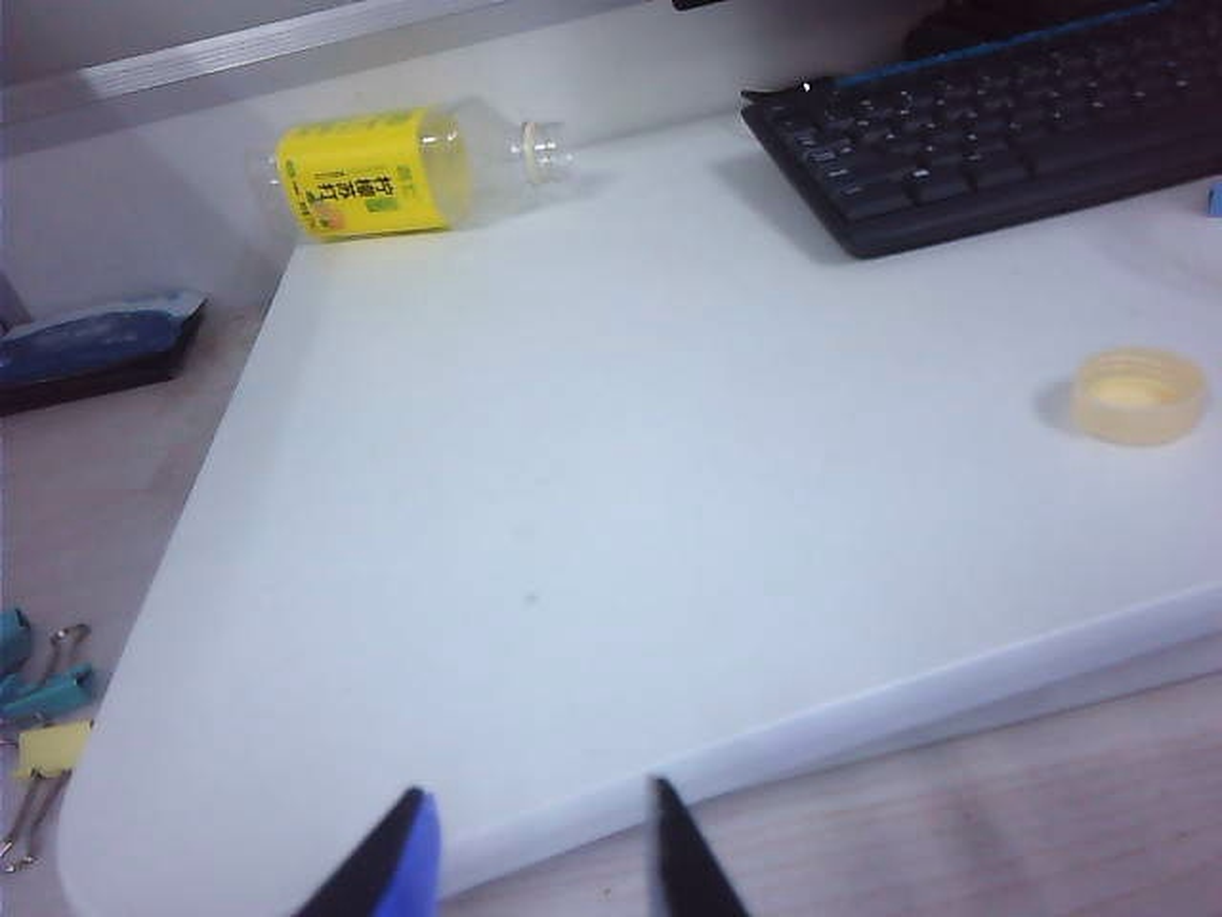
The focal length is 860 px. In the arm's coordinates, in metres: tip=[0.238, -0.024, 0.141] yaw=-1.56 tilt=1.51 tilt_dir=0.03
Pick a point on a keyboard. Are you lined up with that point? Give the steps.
Keyboard: pixel (1096, 109)
Spot straight below the gripper: below the picture
Offset right in the picture ≈ 0.206 m
Offset up in the picture ≈ 0.343 m
Picture right, in the arm's axes = (cos(yaw), sin(yaw)) = (cos(-1.56), sin(-1.56)) = (0.011, -1.000)
Picture up, in the arm's axes = (-sin(yaw), cos(yaw)) = (1.000, 0.011)
Move = offset right × picture right + offset up × picture up = 0.206 × (0.011, -1.000) + 0.343 × (1.000, 0.011) = (0.345, -0.202) m
New position = tip + move = (0.238, -0.024) + (0.345, -0.202) = (0.583, -0.226) m
Distance to move = √(0.345² + (-0.202)²) = 0.400 m
Lined up (within 0.02 m)? 0.400 ≥ 0.02, so no
